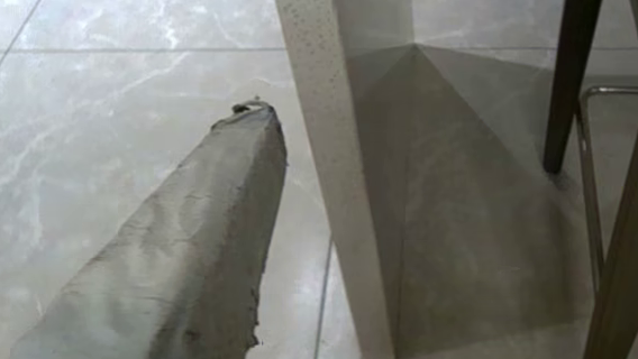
What is the distance between the camera and the point at (552, 193)?
Answer: about 39.4 inches
What is the distance between the camera and the point at (440, 12)?
Answer: about 51.3 inches
What is the distance between the camera and the point at (403, 265)?
Answer: about 38.0 inches
